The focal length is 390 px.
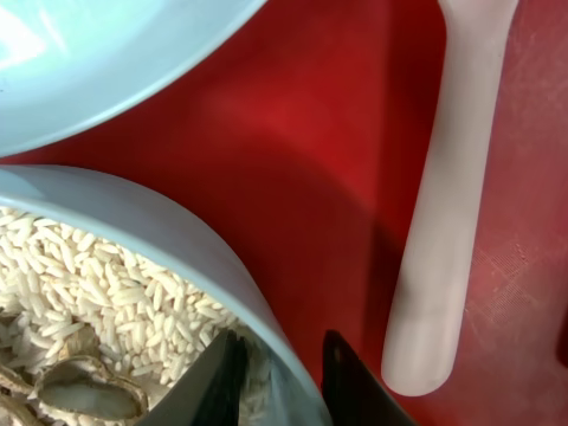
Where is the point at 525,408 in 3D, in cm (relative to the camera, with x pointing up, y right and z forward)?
(-7.0, 8.6, 13.5)

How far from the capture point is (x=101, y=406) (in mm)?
84

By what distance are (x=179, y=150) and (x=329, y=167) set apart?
0.117 ft

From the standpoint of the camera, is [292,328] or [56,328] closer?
[56,328]

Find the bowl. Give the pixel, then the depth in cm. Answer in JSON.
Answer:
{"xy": [130, 219], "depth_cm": 6.8}

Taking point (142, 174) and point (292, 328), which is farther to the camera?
point (292, 328)

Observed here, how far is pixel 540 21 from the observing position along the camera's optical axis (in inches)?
3.36

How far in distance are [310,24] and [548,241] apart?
8.9 cm

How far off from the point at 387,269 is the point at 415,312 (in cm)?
1.4

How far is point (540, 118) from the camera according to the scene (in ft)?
0.308

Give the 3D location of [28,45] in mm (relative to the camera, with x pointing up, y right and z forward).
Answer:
(32, -49, 73)

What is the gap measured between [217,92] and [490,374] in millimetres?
123

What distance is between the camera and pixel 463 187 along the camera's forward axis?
0.303 ft

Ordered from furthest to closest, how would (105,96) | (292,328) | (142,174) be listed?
(292,328), (142,174), (105,96)

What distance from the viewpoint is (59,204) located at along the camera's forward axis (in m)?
0.061

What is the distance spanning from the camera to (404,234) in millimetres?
103

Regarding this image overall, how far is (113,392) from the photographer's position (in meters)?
0.085

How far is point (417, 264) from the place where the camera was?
0.324 feet
